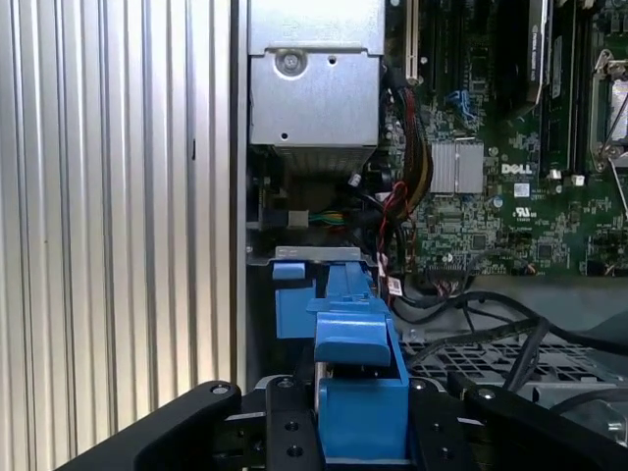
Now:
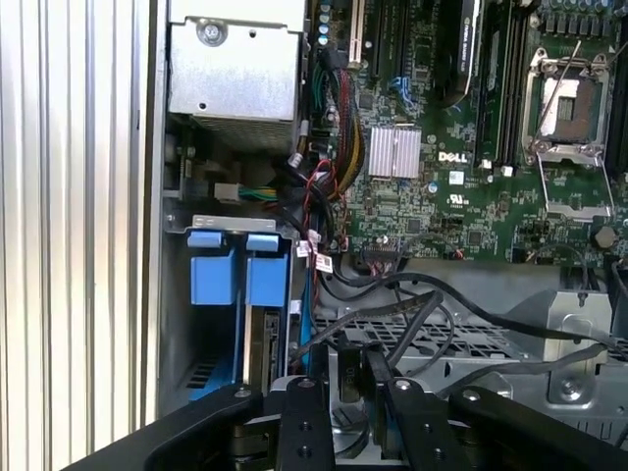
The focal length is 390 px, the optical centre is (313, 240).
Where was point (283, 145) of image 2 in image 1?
[348, 168]
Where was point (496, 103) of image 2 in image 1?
[563, 110]
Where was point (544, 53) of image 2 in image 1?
[609, 54]
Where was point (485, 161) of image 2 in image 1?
[553, 171]
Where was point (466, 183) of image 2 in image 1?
[532, 194]
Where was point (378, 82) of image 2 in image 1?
[434, 98]
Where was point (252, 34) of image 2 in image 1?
[332, 61]
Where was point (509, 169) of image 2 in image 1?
[581, 178]
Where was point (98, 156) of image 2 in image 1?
[157, 188]
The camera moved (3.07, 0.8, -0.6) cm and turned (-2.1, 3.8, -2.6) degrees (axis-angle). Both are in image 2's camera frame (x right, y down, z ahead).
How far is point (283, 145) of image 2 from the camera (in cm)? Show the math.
Same point in image 1: (348, 168)
Lens distortion: small
Without the rotation = (348, 168) rotated by (2.1, -3.8, 2.6) degrees = (326, 155)
Disparity in x = 326 - 283 = 43 px
Pixels from centre = 326 - 313 = 13 px
Depth = (focal length · move right - pixels from centre · move ahead) / disparity = (390 · 3.07 - 13 · (-0.6)) / 43 = (1197.3 - (-7.8)) / 43 = 1205.1 / 43 = 28.0 cm
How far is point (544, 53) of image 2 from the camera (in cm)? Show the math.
Same point in image 1: (609, 54)
Lens distortion: small
Without the rotation = (609, 54) rotated by (2.1, -3.8, 2.6) degrees = (583, 58)
Disparity in x = 583 - 544 = 39 px
Pixels from centre = 583 - 313 = 270 px
Depth = (focal length · move right - pixels from centre · move ahead) / disparity = (390 · 3.07 - 270 · (-0.6)) / 39 = (1197.3 - (-162)) / 39 = 1359.3 / 39 = 34.9 cm
